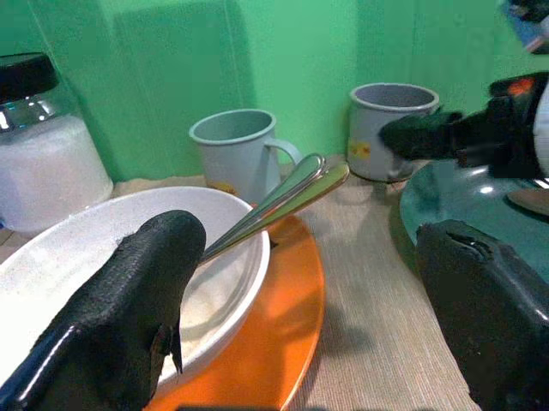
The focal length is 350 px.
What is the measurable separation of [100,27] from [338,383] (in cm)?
37.5

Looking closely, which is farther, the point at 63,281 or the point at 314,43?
the point at 314,43

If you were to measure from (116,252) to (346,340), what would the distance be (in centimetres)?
17.5

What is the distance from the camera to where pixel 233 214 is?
232 mm

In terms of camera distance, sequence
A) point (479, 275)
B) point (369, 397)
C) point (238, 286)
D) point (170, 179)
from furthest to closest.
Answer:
point (170, 179)
point (238, 286)
point (369, 397)
point (479, 275)

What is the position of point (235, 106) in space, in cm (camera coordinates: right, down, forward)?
(-4.7, -11.3, 38.8)

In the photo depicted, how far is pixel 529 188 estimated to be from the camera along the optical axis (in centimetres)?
29.7

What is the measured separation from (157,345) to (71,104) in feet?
1.160

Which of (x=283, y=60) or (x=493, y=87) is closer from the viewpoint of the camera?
(x=493, y=87)

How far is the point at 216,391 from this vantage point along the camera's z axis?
19.0 cm

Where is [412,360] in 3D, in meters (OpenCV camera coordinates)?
(0.077, 0.087, 0.197)

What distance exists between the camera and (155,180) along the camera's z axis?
16.88 inches

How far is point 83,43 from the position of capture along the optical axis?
0.345m

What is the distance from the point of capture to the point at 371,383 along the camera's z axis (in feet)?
0.622

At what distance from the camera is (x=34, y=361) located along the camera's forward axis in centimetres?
5.2

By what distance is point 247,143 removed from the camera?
302 mm

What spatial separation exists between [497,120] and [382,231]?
5.20 inches

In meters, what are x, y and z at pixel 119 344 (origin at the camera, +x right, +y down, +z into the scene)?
(-0.027, 0.024, 0.060)

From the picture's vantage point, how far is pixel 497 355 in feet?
0.219

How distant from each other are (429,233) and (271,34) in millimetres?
322

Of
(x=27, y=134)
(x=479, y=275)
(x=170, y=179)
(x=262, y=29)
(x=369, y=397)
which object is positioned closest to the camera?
(x=479, y=275)

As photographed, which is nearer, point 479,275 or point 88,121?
point 479,275

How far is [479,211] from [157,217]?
289mm
